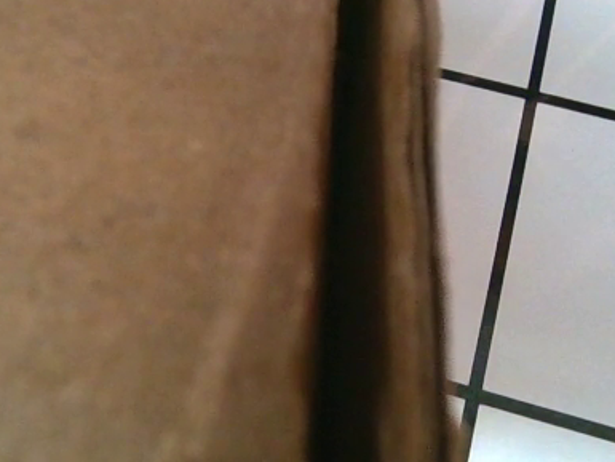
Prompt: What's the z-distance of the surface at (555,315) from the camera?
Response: 7.4 inches.

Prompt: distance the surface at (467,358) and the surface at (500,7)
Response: 4.8 inches.

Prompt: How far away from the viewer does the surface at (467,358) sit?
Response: 7.2 inches.

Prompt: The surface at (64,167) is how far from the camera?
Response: 2.6 inches.

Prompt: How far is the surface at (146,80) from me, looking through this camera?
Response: 2.8 inches.

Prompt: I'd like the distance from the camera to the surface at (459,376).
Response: 7.2 inches.

